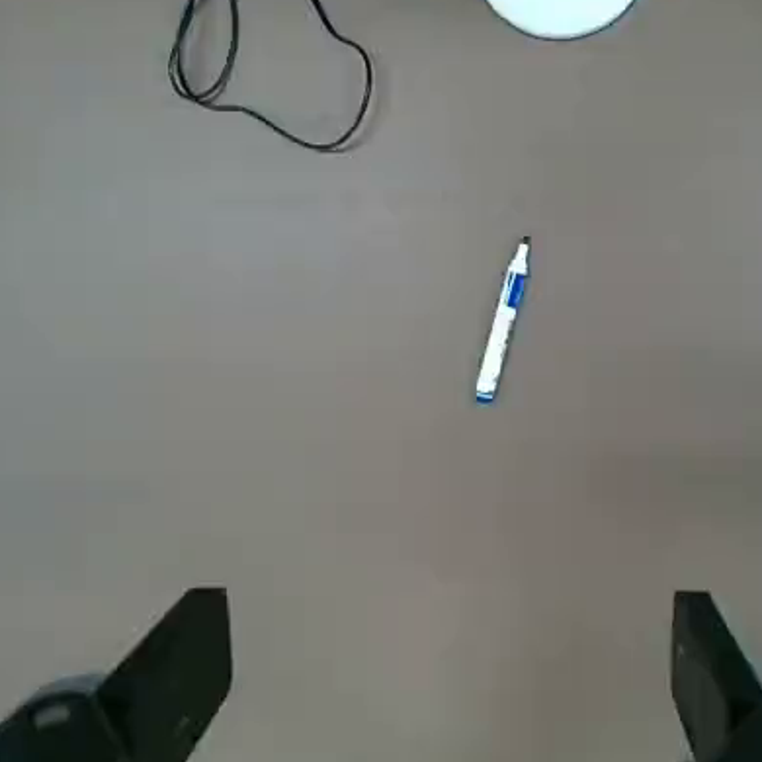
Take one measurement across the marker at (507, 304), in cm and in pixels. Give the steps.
Actual size: about 13.7 cm
Opposite edges: (481, 404), (526, 237)
Apparent size = sqrt((526 - 481)^2 + (404 - 237)^2) = 173 px
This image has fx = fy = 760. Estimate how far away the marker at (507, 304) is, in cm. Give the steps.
Depth = focal length * actual size / apparent size = 760 * 13.7 / 173 = 60.2 cm
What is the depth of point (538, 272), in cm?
61.0
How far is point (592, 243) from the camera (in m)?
0.61
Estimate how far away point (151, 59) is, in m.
0.61
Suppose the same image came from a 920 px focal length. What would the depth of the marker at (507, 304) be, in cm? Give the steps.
Depth = focal length * actual size / apparent size = 920 * 13.7 / 173 = 72.9 cm
